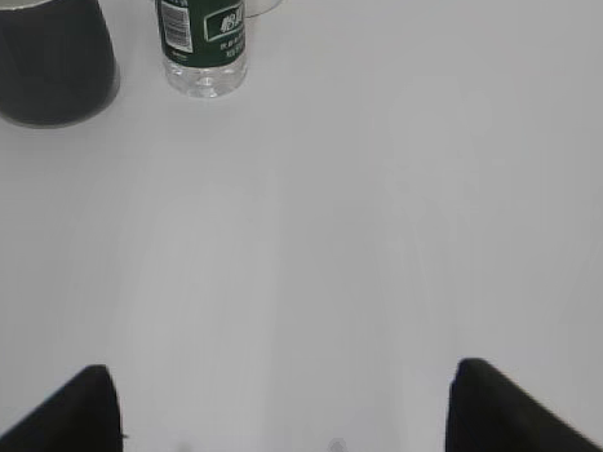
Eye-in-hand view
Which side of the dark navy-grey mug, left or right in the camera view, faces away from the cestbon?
left
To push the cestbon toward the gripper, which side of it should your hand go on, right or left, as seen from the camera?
left
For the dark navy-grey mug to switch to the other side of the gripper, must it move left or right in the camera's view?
right
